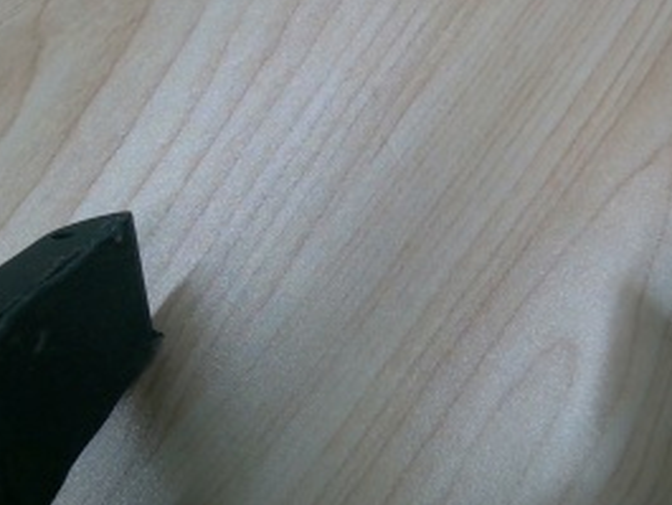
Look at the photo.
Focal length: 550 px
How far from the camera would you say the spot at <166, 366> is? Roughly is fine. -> 4 inches
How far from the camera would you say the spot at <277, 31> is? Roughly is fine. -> 5 inches
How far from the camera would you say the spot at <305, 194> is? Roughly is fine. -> 5 inches
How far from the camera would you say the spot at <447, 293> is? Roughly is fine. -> 4 inches
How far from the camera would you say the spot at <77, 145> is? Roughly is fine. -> 5 inches
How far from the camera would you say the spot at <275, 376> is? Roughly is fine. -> 4 inches
